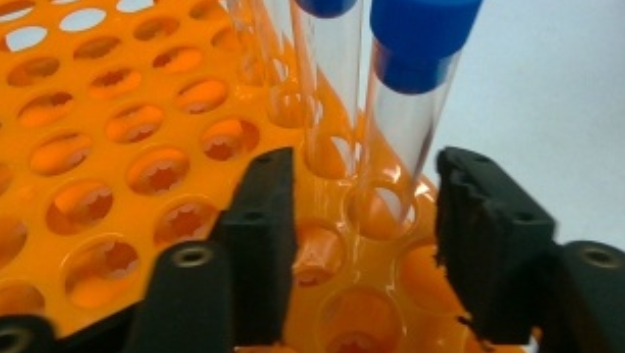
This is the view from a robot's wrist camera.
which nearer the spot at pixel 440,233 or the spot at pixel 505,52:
the spot at pixel 440,233
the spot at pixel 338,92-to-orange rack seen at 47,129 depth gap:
1.5 inches
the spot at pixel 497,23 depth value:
9.5 inches
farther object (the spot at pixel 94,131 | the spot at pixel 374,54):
the spot at pixel 94,131
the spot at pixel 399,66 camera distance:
2.7 inches
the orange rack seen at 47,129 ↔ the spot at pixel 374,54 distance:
4.5 inches
